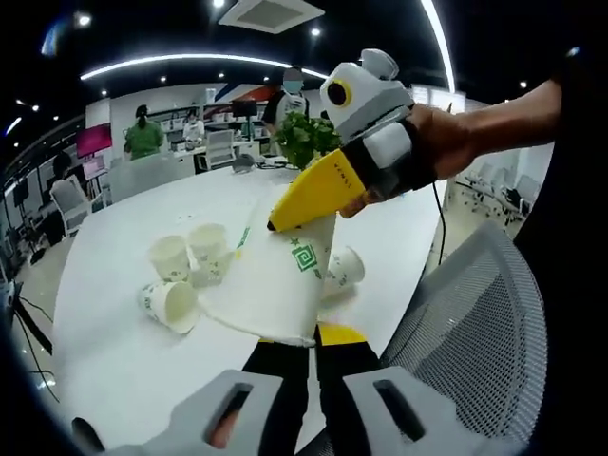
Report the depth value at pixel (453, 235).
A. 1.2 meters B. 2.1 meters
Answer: B.
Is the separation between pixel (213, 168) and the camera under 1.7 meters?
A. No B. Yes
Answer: A.
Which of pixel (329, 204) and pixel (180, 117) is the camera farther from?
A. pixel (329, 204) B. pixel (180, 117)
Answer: B.
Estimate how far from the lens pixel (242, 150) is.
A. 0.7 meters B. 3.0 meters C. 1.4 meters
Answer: B.
